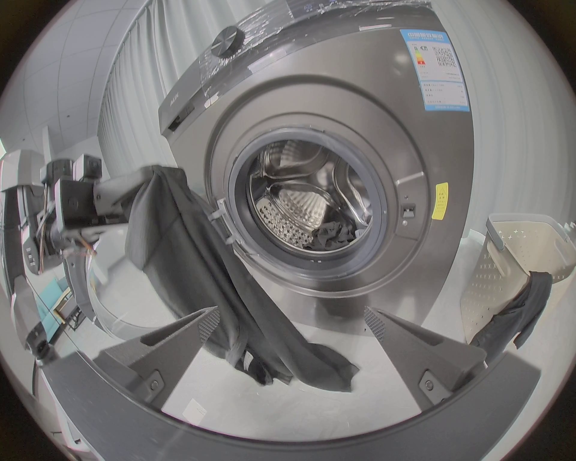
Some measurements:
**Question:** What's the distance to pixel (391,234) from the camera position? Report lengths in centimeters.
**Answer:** 23.0 centimeters

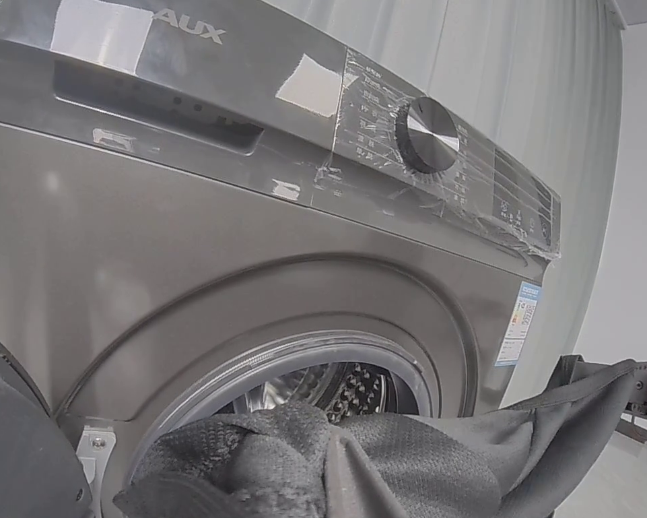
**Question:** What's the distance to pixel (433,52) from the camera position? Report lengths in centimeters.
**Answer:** 95.6 centimeters

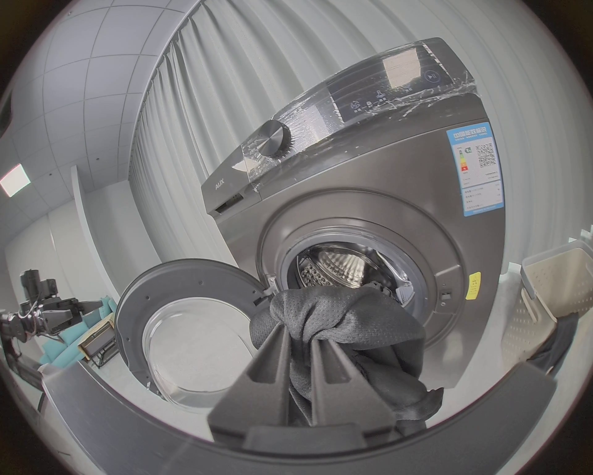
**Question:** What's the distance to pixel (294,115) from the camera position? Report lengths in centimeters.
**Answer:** 20.8 centimeters

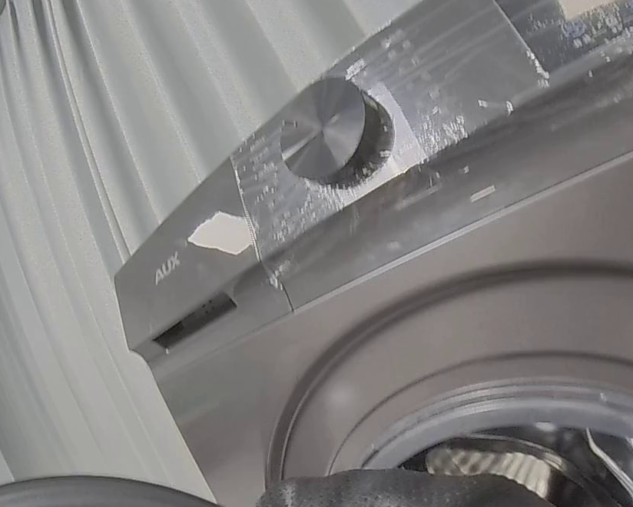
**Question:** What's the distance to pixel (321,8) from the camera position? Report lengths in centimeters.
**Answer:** 83.5 centimeters

